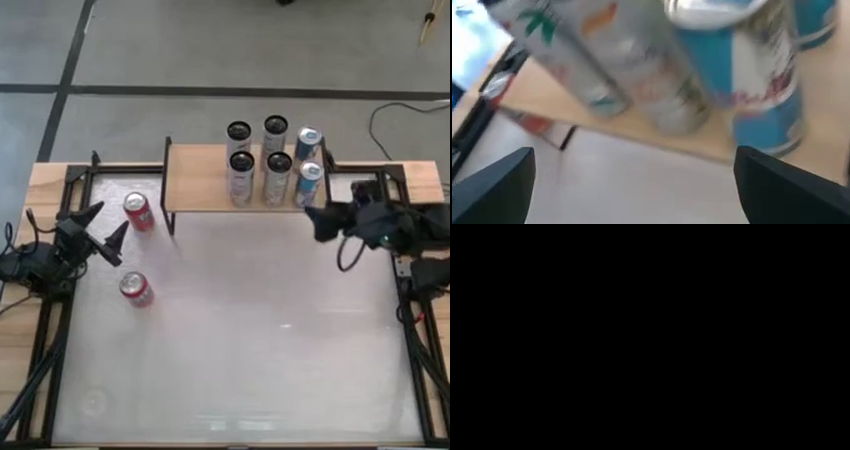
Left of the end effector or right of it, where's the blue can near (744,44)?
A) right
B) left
A
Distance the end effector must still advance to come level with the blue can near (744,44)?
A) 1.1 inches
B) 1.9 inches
B
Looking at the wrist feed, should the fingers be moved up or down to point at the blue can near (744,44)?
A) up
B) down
A
